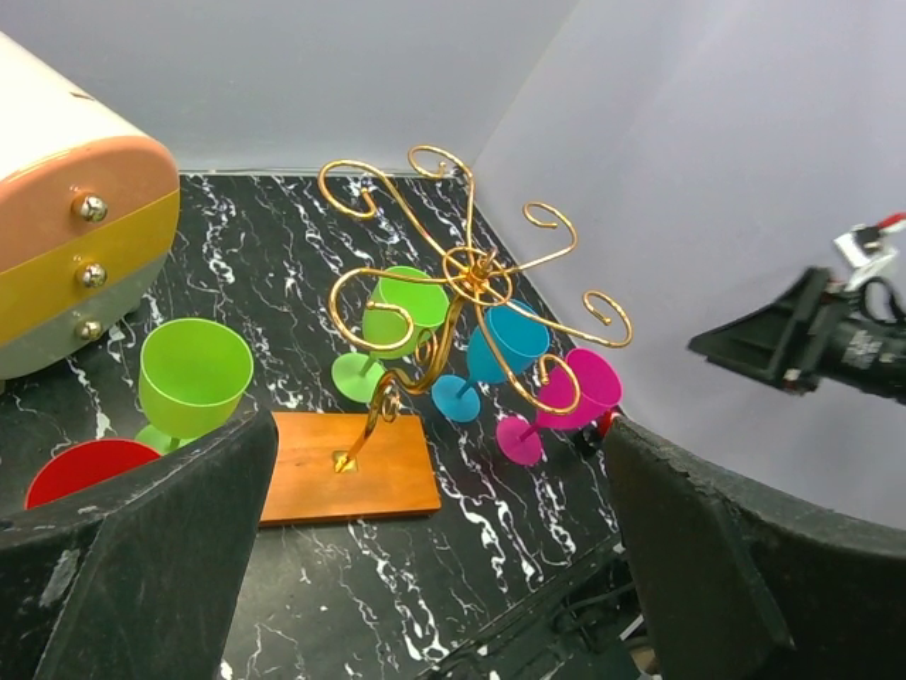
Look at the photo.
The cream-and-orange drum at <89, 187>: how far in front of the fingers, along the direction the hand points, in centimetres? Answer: 27.1cm
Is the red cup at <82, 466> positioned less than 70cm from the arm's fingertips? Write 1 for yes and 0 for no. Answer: 1
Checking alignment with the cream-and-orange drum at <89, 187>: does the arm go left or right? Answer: Left
